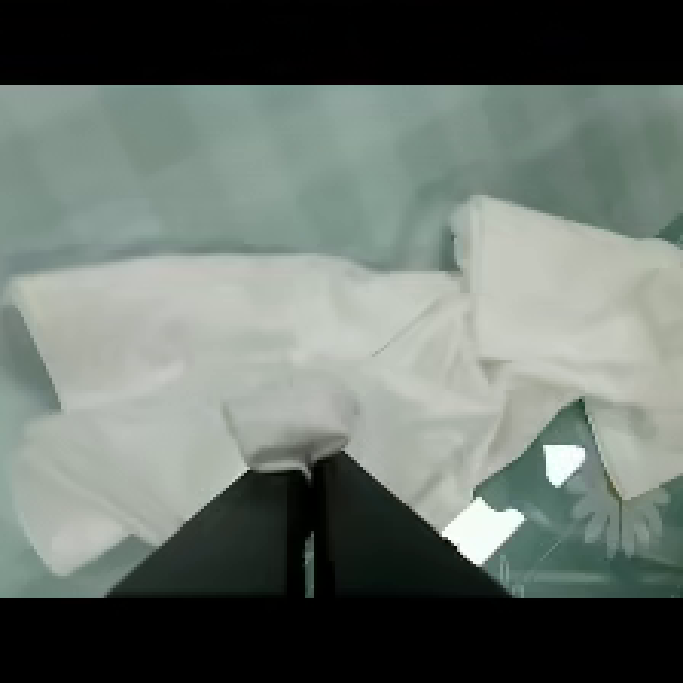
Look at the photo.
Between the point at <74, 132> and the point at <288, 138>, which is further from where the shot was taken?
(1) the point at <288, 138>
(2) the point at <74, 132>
1
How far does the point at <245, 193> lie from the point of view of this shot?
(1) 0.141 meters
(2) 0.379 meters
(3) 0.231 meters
2
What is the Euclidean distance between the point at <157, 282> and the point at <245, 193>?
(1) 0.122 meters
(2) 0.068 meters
2
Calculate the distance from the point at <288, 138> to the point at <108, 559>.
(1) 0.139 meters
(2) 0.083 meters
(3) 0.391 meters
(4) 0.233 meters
4
